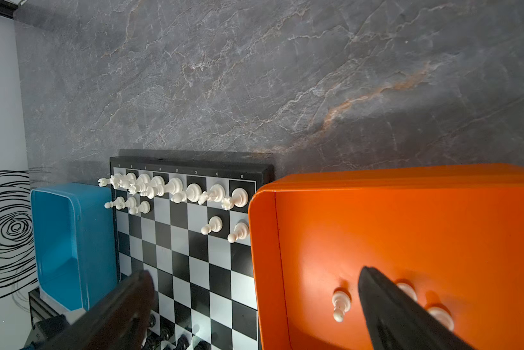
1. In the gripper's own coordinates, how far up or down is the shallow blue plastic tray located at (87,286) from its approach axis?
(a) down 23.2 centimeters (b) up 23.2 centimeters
a
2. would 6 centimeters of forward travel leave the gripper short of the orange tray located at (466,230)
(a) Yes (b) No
b
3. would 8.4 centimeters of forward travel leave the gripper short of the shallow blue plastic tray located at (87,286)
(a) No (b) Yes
b
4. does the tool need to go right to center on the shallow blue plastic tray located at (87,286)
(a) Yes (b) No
b
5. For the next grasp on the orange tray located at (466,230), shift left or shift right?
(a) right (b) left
a
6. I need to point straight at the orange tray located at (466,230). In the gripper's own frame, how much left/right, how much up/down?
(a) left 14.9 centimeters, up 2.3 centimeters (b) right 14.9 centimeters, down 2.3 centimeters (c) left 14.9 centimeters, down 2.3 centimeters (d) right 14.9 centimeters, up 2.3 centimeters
b
